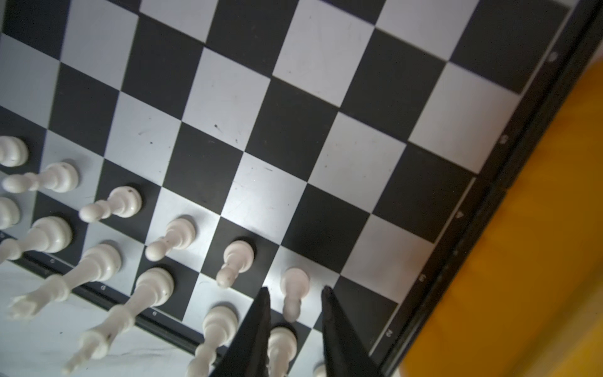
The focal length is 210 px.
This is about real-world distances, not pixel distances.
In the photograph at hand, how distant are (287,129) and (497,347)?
0.379ft

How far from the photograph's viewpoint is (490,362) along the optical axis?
7.7cm

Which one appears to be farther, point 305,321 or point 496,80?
point 305,321

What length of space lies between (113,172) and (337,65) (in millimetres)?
130

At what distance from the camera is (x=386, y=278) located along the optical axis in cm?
11.2

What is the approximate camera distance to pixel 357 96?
99 millimetres

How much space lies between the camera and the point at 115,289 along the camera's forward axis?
130mm

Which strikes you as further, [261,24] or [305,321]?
[305,321]

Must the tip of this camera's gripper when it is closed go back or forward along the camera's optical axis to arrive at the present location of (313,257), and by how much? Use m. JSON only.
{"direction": "forward", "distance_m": 0.019}

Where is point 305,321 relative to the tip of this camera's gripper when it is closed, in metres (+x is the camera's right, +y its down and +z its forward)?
(0.008, 0.026, 0.026)

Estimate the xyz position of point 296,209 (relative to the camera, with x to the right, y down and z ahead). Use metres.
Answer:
(0.002, 0.015, 0.110)

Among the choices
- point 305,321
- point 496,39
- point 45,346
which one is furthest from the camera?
point 45,346

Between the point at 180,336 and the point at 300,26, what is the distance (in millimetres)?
176

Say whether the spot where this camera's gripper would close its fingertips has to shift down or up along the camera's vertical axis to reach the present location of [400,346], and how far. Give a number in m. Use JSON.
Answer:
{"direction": "down", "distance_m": 0.036}

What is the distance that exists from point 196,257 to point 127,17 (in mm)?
121

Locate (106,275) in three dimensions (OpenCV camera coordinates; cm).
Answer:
(-10.6, 5.1, 12.0)

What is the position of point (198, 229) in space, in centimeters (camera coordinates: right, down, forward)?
(-5.3, 2.6, 11.8)

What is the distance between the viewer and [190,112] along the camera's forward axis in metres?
0.11

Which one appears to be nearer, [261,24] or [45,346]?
[261,24]

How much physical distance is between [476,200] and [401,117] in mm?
53

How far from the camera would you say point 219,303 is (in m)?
0.12

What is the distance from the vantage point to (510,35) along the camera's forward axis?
9.0cm

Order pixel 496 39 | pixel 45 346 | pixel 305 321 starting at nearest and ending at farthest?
1. pixel 496 39
2. pixel 305 321
3. pixel 45 346

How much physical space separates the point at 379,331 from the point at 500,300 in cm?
5.9

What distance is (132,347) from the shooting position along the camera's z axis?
16.3 centimetres

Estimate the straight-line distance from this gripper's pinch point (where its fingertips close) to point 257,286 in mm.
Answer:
33

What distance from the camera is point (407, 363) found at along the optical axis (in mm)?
114
